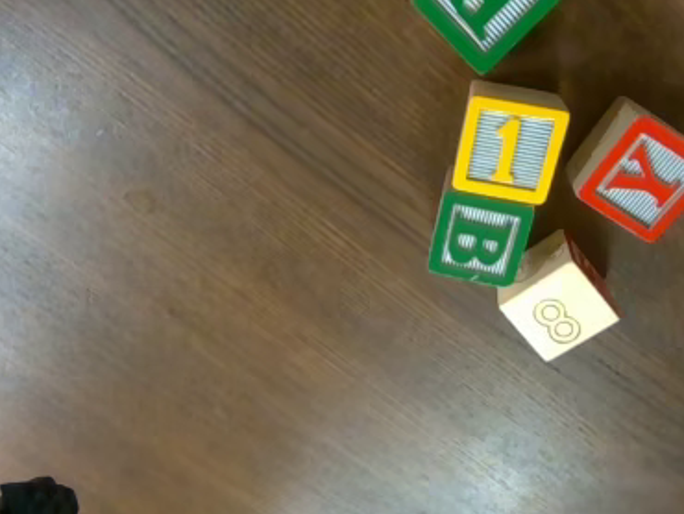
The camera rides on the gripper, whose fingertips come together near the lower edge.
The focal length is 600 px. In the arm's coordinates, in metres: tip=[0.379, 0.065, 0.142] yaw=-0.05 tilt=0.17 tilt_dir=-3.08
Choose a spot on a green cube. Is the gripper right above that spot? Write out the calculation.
Green cube: pixel (483, 228)
Where the gripper would land: (428, 233)
Gap right in the image ≈ 0.018 m
Gap up in the image ≈ 0.004 m
Image right, in the arm's axes = (cos(yaw), sin(yaw)) = (cos(-0.05), sin(-0.05)) = (0.999, -0.050)
Image up, in the arm's axes = (-sin(yaw), cos(yaw)) = (0.050, 0.999)
Move = gap right × image right + gap up × image up = 0.018 × (0.999, -0.050) + 0.004 × (0.050, 0.999) = (0.018, 0.003) m
New position = tip + move = (0.379, 0.065) + (0.018, 0.003) = (0.397, 0.068) m
Distance to move = √(0.018² + 0.003²) = 0.018 m
Lined up (within 0.02 m)? 0.018 < 0.02, so yes
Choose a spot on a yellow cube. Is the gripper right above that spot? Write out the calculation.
Yellow cube: pixel (514, 119)
Where the gripper would land: (428, 233)
Gap right in the image ≈ 0.024 m
Gap up in the image ≈ 0.039 m
Image right, in the arm's axes = (cos(yaw), sin(yaw)) = (cos(-0.05), sin(-0.05)) = (0.999, -0.050)
Image up, in the arm's axes = (-sin(yaw), cos(yaw)) = (0.050, 0.999)
Move = gap right × image right + gap up × image up = 0.024 × (0.999, -0.050) + 0.039 × (0.050, 0.999) = (0.026, 0.038) m
New position = tip + move = (0.379, 0.065) + (0.026, 0.038) = (0.405, 0.103) m
Distance to move = √(0.026² + 0.038²) = 0.046 m
Lined up (within 0.02 m)? 0.046 ≥ 0.02, so no
